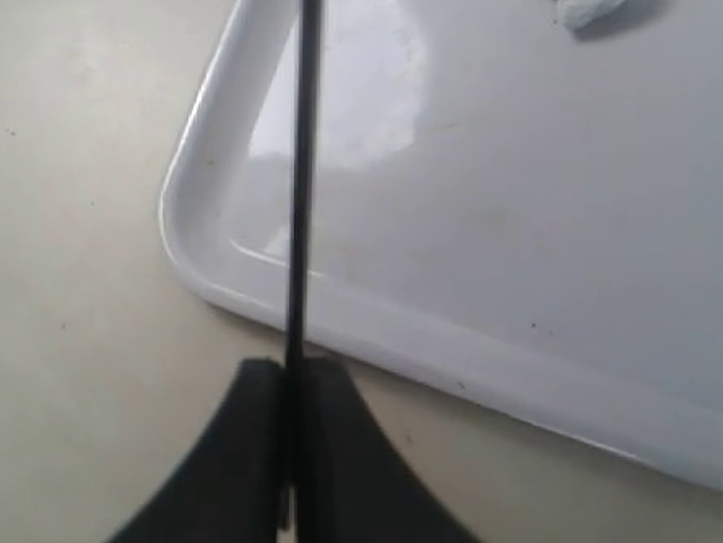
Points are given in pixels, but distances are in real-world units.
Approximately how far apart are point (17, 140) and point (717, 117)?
21.4 cm

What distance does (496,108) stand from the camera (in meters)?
0.228

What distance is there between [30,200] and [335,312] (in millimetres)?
113

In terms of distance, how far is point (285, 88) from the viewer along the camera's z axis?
0.244 m

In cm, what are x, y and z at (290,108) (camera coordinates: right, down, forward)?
(-2.2, -5.0, 24.2)

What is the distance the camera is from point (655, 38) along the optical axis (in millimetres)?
221

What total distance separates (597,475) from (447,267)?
0.063 m

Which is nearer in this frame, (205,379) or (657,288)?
(657,288)

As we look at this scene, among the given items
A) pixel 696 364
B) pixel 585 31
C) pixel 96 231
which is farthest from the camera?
pixel 96 231

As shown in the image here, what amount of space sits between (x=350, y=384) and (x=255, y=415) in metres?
0.017

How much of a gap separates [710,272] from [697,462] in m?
0.046

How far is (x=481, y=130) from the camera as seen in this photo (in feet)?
0.747

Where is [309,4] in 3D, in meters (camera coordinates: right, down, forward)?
(-0.016, -0.084, 0.247)

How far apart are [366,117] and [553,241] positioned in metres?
0.064

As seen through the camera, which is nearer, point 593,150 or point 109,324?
point 593,150

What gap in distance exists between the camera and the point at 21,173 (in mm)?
260

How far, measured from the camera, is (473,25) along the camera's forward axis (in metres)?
0.234

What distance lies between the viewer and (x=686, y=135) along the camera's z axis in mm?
215

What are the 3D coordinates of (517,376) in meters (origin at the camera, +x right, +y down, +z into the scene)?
(0.039, 0.026, 0.211)

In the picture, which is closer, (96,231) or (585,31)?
(585,31)

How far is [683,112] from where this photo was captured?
8.53 inches

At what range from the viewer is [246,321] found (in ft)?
0.767

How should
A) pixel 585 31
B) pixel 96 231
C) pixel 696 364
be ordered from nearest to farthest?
1. pixel 696 364
2. pixel 585 31
3. pixel 96 231
